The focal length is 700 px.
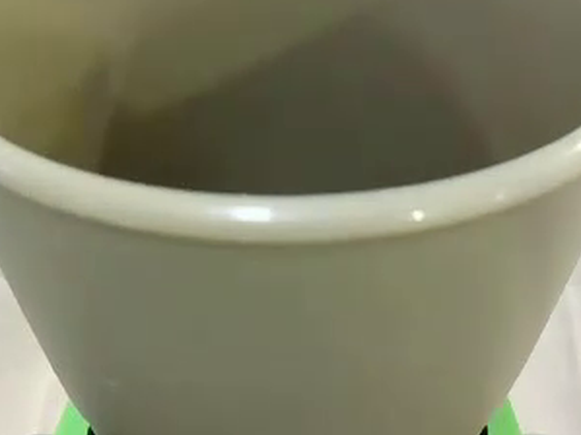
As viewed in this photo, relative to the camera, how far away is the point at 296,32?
0.387ft

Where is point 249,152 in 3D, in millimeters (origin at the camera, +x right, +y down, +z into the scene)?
(-8, -12, 131)

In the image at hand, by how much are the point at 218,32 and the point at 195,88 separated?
1.1 cm

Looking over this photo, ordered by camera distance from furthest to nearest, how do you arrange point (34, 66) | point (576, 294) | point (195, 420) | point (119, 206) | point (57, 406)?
point (576, 294)
point (57, 406)
point (34, 66)
point (195, 420)
point (119, 206)

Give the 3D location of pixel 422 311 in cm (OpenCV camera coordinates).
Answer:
(1.2, 0.8, 6.1)

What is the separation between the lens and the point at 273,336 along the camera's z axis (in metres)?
0.061

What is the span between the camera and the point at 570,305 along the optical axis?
0.281 metres

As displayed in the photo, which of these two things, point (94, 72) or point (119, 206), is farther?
point (94, 72)

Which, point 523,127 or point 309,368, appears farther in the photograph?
point 523,127

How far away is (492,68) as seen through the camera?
10.5cm

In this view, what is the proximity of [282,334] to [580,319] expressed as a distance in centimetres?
24.7

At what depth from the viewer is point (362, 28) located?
0.379ft

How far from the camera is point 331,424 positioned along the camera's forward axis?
72 millimetres

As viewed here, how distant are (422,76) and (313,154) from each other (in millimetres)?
27

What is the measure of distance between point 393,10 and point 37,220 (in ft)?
0.249

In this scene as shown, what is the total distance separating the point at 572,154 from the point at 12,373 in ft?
0.838

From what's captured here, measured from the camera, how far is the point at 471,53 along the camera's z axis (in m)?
0.107

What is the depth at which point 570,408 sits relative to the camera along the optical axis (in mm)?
249

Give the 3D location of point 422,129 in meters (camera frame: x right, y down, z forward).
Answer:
(0.023, -0.015, 0.120)

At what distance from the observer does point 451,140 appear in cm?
11.7

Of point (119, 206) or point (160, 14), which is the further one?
point (160, 14)

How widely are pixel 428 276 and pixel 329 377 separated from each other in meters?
0.015

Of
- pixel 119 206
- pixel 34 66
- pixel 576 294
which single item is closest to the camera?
pixel 119 206
